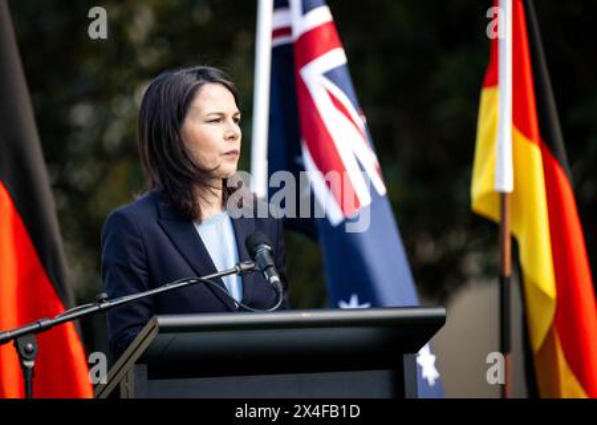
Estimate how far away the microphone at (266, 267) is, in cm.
672.3
